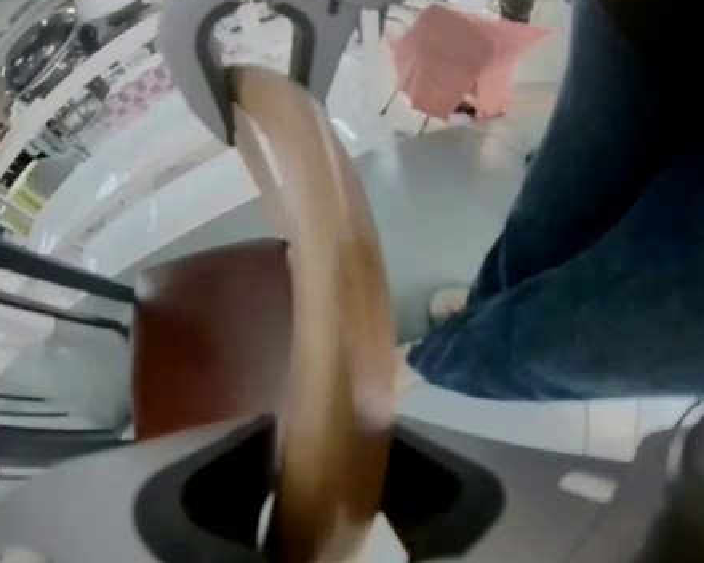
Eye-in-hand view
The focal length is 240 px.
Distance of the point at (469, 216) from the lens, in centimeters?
Looks like 89.9 cm.

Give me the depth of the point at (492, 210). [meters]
Somewhere near 0.905 m.

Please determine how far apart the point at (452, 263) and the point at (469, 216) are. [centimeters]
Looks like 22.0 cm.

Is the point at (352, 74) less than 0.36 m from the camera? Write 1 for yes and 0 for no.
0

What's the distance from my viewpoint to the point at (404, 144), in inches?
41.1 in, roughly.

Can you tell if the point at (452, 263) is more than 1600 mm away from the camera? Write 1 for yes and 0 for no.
0

